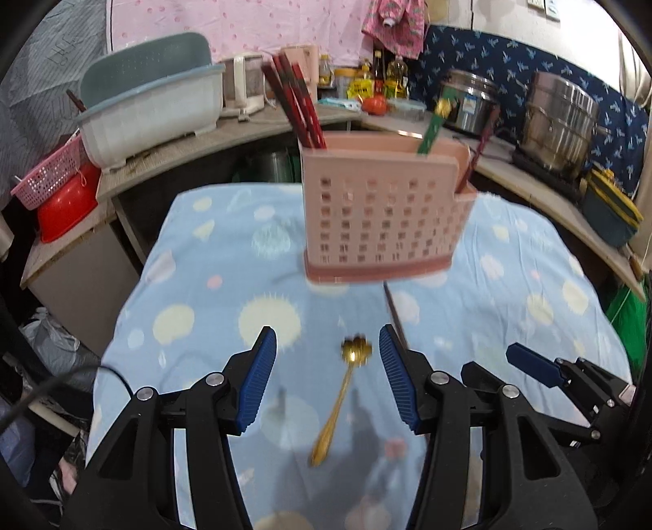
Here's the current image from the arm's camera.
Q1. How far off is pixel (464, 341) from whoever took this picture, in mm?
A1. 220 mm

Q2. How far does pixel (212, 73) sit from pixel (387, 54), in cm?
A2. 88.3 cm

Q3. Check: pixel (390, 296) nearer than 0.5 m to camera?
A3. yes

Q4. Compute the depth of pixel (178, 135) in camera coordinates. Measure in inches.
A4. 19.3 in

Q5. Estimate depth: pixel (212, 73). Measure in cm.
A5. 42.5 cm

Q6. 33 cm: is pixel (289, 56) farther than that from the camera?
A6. yes

